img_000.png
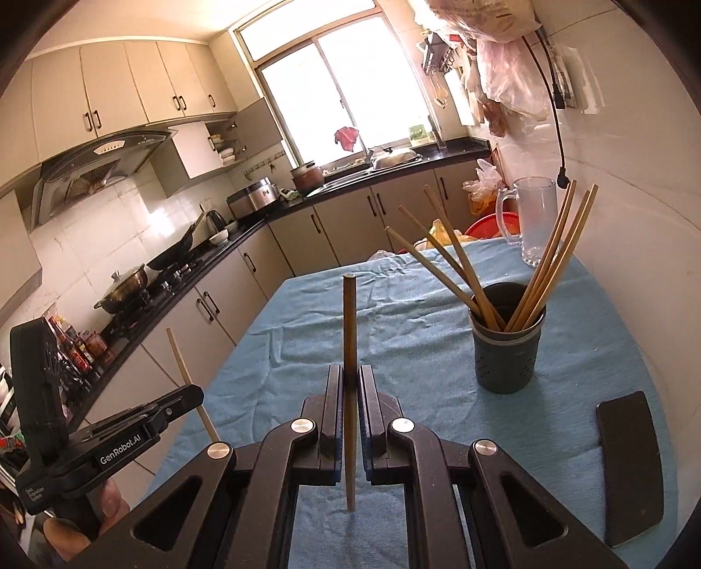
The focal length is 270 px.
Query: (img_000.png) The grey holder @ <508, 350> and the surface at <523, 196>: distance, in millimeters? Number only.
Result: 299
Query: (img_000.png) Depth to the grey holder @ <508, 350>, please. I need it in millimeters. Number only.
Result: 214
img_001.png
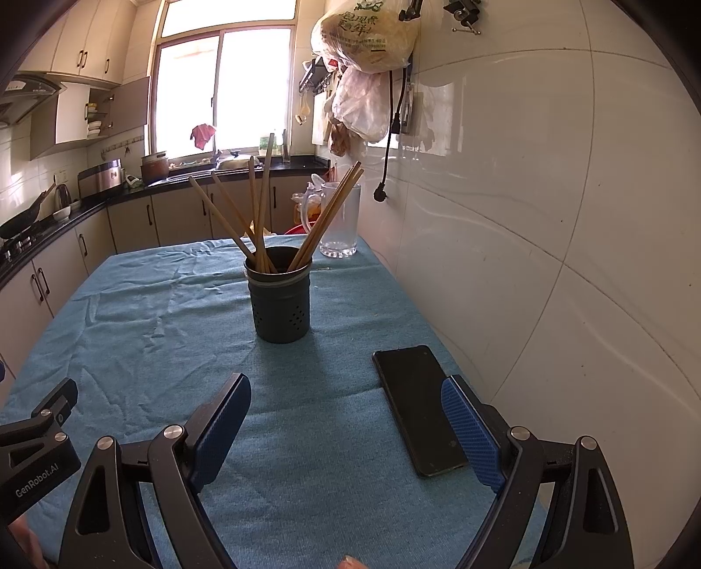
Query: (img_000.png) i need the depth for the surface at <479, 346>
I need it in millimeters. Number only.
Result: 244
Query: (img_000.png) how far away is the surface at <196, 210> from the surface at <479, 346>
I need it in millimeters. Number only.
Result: 2125
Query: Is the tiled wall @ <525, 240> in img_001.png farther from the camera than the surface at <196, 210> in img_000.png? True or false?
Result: false
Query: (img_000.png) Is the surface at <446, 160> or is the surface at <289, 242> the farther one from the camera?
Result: surface at <289, 242>
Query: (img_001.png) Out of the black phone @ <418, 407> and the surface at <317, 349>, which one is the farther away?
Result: surface at <317, 349>
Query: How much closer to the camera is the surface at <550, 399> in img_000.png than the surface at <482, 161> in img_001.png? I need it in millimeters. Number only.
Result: 145
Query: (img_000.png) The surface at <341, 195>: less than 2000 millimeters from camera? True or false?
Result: true
